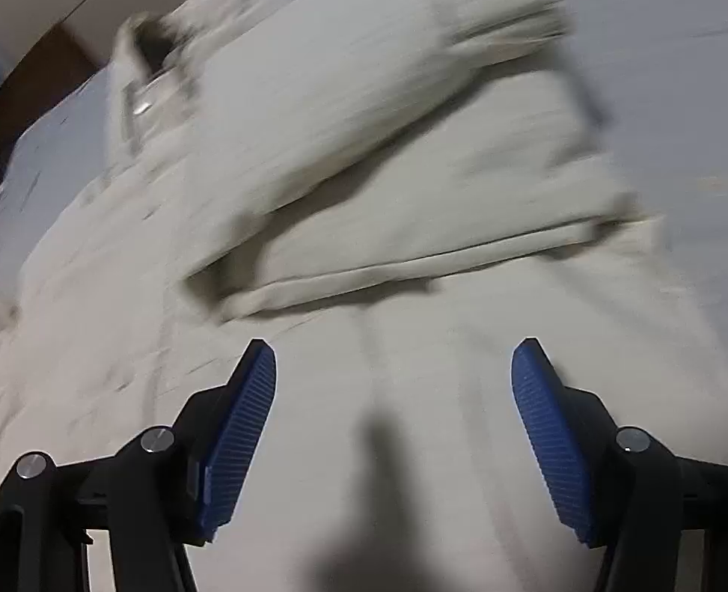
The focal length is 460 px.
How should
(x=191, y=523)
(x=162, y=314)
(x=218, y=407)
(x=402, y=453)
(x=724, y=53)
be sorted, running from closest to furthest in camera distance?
1. (x=191, y=523)
2. (x=218, y=407)
3. (x=402, y=453)
4. (x=724, y=53)
5. (x=162, y=314)

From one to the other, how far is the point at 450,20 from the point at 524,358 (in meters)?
0.144

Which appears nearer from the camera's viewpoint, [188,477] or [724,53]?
[188,477]

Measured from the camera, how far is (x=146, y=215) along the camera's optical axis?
34.9cm

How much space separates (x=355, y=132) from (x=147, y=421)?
192mm

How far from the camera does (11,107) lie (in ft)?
3.385

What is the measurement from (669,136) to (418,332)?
0.513 feet

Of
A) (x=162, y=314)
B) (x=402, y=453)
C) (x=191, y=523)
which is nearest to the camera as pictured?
(x=191, y=523)

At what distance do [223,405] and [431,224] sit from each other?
0.111 metres

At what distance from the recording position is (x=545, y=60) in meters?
0.173

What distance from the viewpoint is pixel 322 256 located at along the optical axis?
19.6 centimetres

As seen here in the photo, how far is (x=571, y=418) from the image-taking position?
8.1cm

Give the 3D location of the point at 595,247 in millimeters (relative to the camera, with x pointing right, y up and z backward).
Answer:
(84, 16, -153)

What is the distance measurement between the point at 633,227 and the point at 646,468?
0.407 feet

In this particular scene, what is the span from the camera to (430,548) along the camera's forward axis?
0.410 feet

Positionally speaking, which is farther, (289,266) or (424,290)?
(289,266)

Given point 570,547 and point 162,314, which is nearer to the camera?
point 570,547

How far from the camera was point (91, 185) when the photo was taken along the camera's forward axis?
17.34 inches

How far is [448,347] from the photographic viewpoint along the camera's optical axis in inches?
6.40

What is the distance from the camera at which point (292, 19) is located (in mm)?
201

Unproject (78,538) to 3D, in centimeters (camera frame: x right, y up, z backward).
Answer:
(-5.5, -4.8, -6.7)

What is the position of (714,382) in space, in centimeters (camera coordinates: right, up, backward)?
(9.9, -2.9, -10.3)

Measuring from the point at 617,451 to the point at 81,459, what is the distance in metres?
0.305
